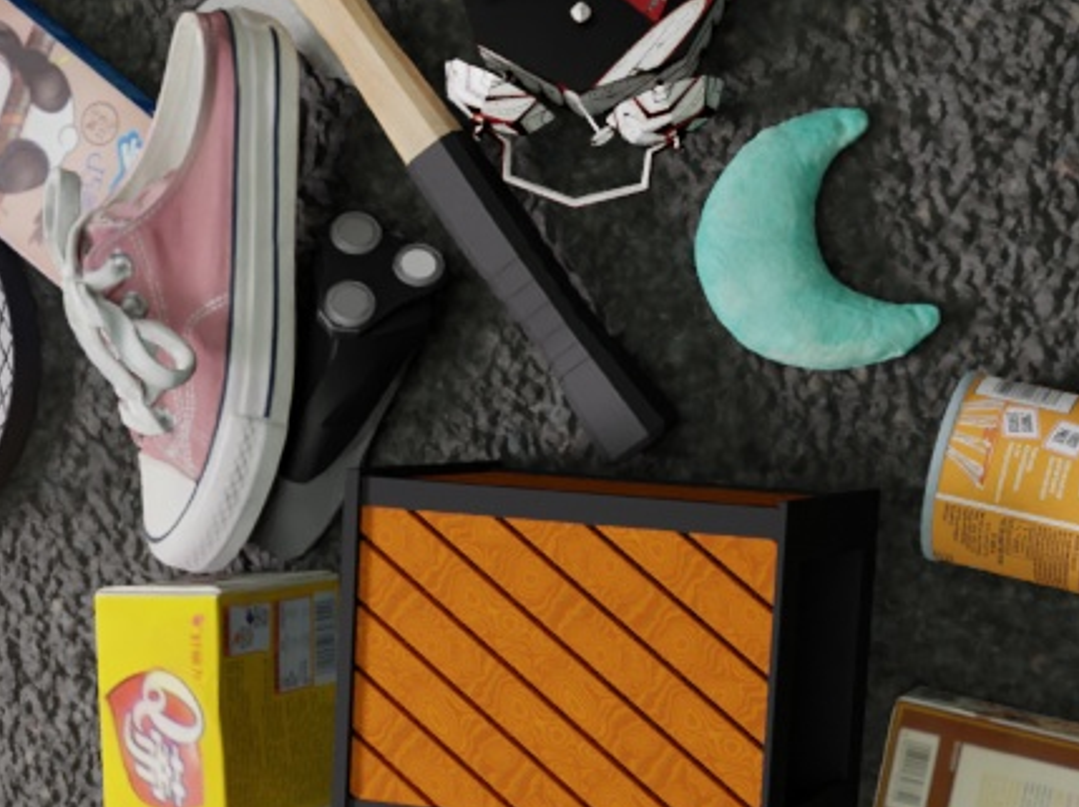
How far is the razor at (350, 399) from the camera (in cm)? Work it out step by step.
Edge pixels: (396, 230), (258, 551)
Real size across the view: about 15.0 cm
Size in pixels = sqrt((396 - 258)^2 + (551 - 230)^2) = 349 px
Focal length: about 2310 px
Depth = focal length * real size / size in pixels = 2310 * 15.0 / 349 = 99.3 cm
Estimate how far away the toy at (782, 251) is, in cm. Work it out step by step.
Edge pixels: (765, 128), (853, 369)
Real size across the view: about 10.3 cm
Size in pixels = sqrt((853 - 765)^2 + (369 - 128)^2) = 257 px
Depth = focal length * real size / size in pixels = 2310 * 10.3 / 257 = 92.6 cm
